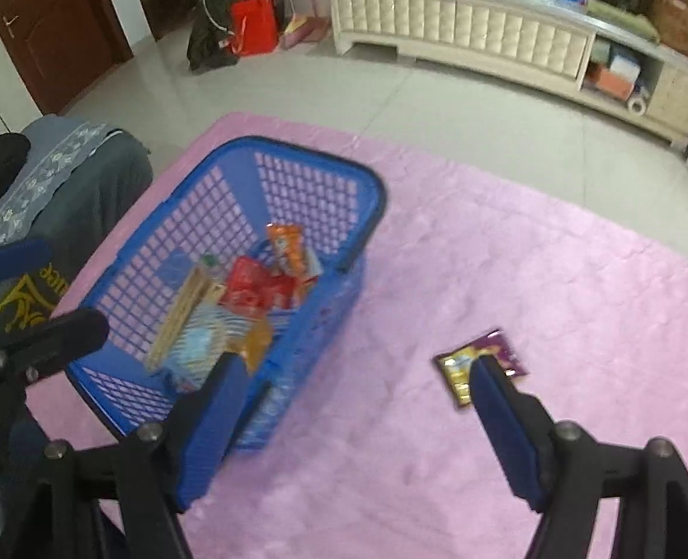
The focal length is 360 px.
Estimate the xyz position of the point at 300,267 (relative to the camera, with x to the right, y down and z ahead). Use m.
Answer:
(-0.042, -0.011, 0.344)

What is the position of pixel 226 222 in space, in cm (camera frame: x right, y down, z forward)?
(-12.1, -5.8, 35.3)

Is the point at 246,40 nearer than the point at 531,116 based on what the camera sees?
No

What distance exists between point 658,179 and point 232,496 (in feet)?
5.01

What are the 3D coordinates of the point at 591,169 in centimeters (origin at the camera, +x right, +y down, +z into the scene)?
(83.2, -36.1, 96.7)

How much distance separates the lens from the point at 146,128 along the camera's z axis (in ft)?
4.51

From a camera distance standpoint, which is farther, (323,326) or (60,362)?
(323,326)

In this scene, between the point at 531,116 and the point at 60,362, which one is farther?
the point at 531,116

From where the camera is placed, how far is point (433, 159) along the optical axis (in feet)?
1.46

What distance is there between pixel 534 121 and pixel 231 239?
122.7 centimetres

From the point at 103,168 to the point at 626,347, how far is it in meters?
0.91

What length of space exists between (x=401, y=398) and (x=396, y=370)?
2.6 cm

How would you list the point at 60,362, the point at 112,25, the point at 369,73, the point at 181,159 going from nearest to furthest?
the point at 60,362 → the point at 181,159 → the point at 369,73 → the point at 112,25

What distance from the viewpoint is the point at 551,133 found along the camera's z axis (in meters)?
1.06

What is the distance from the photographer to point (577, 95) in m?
1.09

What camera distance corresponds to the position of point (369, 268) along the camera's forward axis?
0.37 meters

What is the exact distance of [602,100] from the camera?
1038 millimetres

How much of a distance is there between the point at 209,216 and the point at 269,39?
1690 millimetres

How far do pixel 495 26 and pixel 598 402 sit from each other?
1.37 metres

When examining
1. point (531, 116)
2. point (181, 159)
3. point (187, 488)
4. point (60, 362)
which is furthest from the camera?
point (531, 116)

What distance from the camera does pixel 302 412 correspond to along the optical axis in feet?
0.99

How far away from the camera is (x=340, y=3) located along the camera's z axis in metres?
1.23

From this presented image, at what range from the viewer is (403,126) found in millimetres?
1139
